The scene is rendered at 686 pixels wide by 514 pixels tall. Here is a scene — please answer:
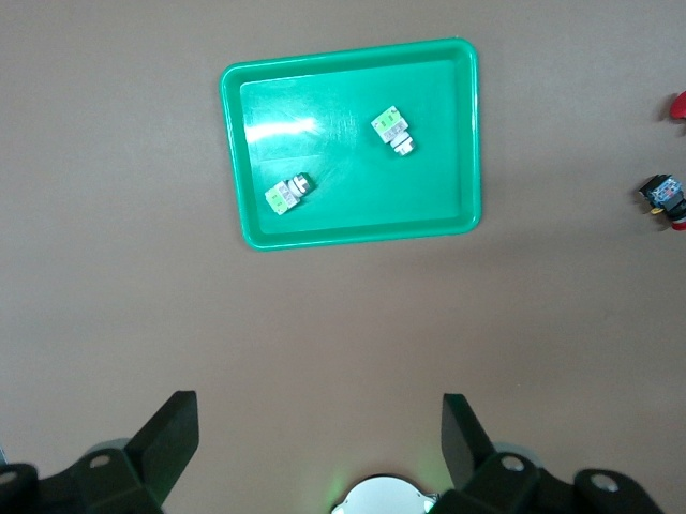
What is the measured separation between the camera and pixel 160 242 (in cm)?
62.5

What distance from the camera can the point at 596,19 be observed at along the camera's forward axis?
1.747 ft

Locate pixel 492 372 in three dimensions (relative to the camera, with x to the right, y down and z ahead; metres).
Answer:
(0.234, 0.177, 0.664)

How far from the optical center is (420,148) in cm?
58.0

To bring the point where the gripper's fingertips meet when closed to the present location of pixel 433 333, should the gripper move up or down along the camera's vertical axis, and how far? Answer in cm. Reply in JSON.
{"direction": "down", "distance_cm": 5.0}

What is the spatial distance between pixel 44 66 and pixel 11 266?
0.998ft

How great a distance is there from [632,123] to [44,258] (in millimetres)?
882

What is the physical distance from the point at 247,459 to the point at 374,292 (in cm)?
37.9

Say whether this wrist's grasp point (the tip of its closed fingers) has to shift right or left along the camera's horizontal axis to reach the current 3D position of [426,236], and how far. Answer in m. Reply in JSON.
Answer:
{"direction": "right", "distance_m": 0.123}

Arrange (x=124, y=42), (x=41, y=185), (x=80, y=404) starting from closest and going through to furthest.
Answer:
(x=124, y=42)
(x=41, y=185)
(x=80, y=404)

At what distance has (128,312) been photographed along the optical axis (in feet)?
2.15

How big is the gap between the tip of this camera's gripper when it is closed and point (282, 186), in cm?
44.8

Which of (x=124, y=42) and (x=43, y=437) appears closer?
(x=124, y=42)

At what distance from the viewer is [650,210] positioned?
1.944 feet

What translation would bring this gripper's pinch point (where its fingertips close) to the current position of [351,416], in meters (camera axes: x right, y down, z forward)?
(0.018, 0.196, 0.528)

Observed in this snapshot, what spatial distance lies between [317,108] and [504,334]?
439 mm

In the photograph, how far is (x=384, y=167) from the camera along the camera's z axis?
0.59 m

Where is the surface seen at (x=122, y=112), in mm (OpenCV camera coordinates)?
(-314, -209, 579)

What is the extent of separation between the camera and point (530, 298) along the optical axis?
63.1 centimetres

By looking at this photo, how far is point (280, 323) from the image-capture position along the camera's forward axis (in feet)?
2.14

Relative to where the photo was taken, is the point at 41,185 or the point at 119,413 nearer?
the point at 41,185

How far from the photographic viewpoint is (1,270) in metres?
0.64

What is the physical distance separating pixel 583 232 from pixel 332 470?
1.847ft

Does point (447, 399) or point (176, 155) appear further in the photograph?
point (176, 155)

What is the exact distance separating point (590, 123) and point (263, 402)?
0.65 metres

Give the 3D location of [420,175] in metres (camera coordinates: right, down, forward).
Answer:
(0.105, -0.123, 0.589)

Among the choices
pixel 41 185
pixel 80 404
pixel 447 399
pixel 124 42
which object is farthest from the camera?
pixel 80 404
